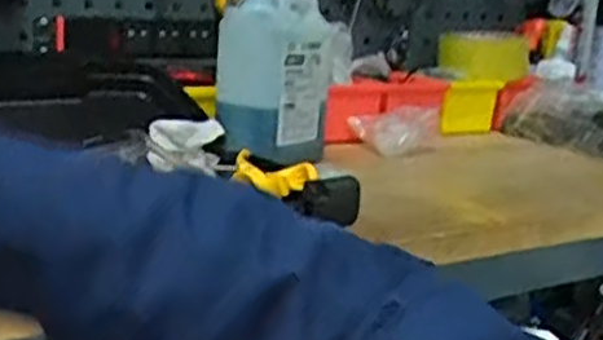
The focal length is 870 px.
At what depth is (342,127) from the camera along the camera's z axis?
1014 millimetres

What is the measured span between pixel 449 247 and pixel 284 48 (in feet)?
0.811

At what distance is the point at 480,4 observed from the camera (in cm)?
126.5

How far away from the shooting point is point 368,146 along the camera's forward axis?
3.168 feet

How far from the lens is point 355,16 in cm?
112.6

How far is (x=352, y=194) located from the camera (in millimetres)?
610

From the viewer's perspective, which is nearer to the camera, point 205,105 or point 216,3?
point 205,105

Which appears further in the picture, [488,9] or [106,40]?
[488,9]

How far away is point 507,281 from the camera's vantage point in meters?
0.897

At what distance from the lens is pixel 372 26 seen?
3.809 feet

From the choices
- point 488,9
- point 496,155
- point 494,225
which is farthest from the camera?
point 488,9

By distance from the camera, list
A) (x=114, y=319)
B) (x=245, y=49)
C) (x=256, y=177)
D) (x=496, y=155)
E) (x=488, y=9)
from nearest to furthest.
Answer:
1. (x=114, y=319)
2. (x=256, y=177)
3. (x=245, y=49)
4. (x=496, y=155)
5. (x=488, y=9)

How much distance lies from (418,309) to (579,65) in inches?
40.93

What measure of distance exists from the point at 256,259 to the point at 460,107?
0.908 m

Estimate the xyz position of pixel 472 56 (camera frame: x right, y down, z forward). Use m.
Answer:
(0.218, -0.145, 1.130)

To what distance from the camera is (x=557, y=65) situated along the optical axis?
1.251 meters

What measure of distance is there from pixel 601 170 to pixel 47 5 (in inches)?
24.43

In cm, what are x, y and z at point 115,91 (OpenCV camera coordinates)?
(-18.7, -7.9, 86.1)

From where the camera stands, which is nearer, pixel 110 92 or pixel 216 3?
pixel 110 92

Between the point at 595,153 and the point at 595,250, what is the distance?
191mm

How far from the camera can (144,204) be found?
339 mm

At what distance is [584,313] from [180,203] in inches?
24.55

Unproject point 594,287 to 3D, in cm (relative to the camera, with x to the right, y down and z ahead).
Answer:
(28.6, 11.6, 87.5)
